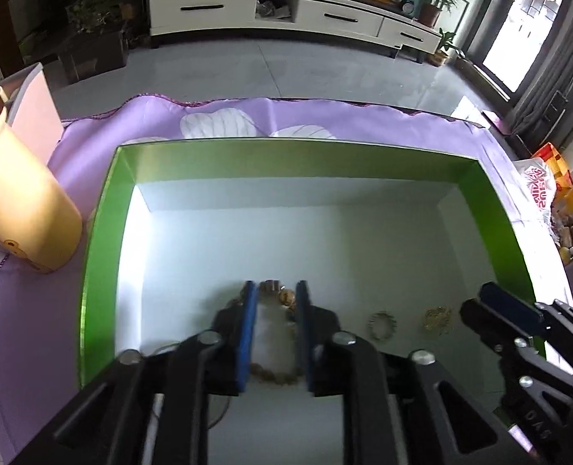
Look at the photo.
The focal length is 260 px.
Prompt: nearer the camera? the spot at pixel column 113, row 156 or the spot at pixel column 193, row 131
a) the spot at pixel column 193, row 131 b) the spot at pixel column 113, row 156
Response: b)

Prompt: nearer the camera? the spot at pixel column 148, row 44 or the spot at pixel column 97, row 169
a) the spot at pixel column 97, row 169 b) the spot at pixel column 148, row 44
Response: a)

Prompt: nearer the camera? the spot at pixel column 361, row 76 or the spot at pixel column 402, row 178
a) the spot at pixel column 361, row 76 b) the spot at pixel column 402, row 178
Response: b)

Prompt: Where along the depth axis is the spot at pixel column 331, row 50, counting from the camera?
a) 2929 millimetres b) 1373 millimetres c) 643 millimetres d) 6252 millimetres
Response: b)

